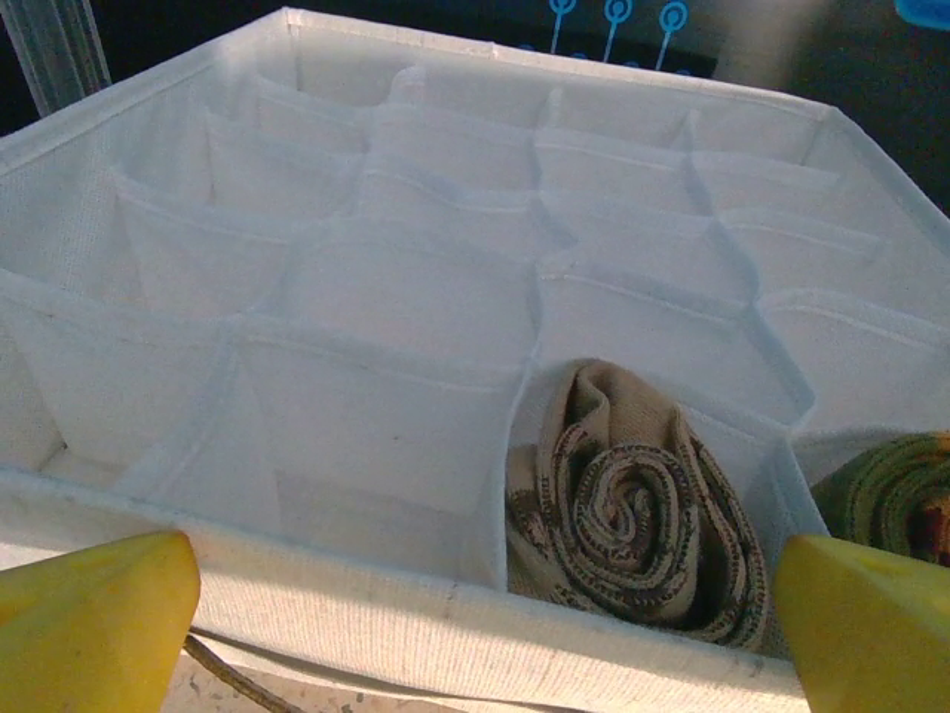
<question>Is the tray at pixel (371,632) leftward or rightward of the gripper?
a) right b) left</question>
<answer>b) left</answer>
